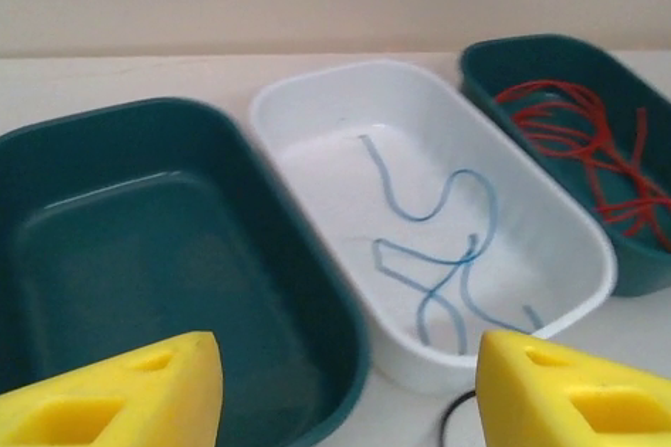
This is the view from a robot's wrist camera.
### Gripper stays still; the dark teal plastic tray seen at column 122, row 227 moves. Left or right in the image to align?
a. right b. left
a. right

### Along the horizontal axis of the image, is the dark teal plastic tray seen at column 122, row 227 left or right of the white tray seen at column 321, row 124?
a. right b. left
b. left

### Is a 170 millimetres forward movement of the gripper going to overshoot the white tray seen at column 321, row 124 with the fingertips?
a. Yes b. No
b. No

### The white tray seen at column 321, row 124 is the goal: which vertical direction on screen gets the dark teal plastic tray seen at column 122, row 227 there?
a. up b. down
a. up

